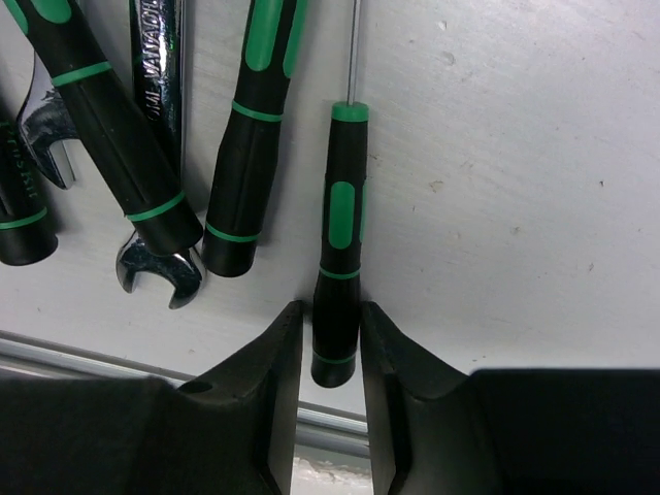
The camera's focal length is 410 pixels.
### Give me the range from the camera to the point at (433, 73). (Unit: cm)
The point at (433, 73) sits about 10.4 centimeters away.

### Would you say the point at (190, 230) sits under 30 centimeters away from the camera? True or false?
True

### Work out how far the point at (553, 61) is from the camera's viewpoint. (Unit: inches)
Depth: 4.0 inches.

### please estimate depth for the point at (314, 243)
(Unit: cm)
Depth: 13.2 centimeters.

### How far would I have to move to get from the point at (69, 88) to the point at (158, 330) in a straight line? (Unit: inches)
approx 3.7 inches

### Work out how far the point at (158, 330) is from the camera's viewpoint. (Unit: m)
About 0.154 meters.

